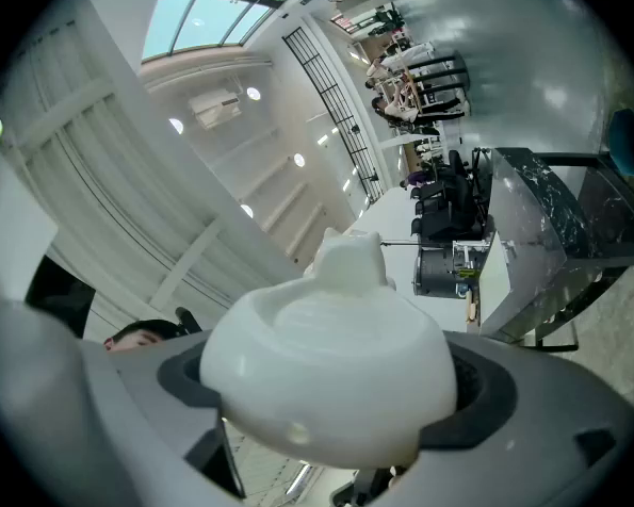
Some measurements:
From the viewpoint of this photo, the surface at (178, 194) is 1.21 m away.
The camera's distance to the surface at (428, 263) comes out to 1.71 m.
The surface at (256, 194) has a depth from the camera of 5.32 m.
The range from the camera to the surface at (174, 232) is 1.23 m.
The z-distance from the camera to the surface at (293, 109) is 4.86 m.
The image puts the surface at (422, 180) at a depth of 2.97 m.
